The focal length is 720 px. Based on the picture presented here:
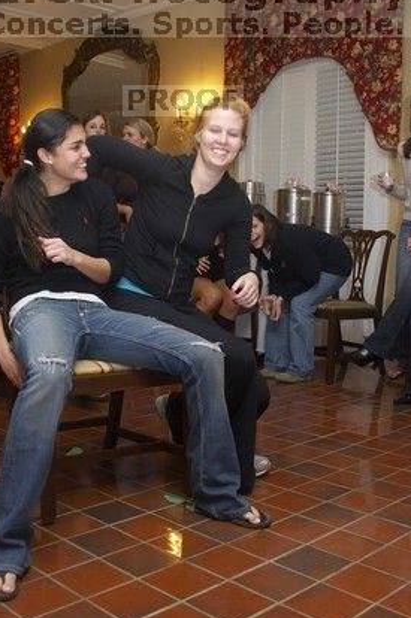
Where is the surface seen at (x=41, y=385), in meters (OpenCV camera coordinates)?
(-0.41, 0.19, 1.79)

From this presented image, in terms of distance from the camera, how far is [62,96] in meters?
7.49

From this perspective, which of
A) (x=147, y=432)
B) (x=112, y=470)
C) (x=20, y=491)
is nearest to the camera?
(x=20, y=491)

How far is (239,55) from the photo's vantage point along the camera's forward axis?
568cm

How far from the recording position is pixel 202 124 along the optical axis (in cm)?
224

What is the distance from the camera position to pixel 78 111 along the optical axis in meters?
7.23

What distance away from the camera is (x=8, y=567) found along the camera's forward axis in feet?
5.45

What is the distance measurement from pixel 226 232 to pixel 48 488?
0.98 metres

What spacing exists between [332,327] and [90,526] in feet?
7.88

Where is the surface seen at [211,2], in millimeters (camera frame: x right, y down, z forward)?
(50, -2583, 5997)

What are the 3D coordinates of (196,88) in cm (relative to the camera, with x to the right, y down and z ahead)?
(-8, -191, 618)

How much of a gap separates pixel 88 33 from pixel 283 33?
2.59 m

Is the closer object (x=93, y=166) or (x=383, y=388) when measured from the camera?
(x=93, y=166)

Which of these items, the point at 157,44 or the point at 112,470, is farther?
the point at 157,44

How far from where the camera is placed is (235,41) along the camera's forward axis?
5690 mm

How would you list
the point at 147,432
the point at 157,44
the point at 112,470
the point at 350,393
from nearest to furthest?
the point at 112,470 → the point at 147,432 → the point at 350,393 → the point at 157,44

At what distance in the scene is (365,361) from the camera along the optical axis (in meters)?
3.81

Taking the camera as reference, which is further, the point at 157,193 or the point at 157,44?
the point at 157,44

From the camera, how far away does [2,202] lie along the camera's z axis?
2.07m

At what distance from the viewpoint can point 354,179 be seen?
5.17 meters

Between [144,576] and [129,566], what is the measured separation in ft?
0.22

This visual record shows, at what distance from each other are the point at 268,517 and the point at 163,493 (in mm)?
388

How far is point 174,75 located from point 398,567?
17.6 feet
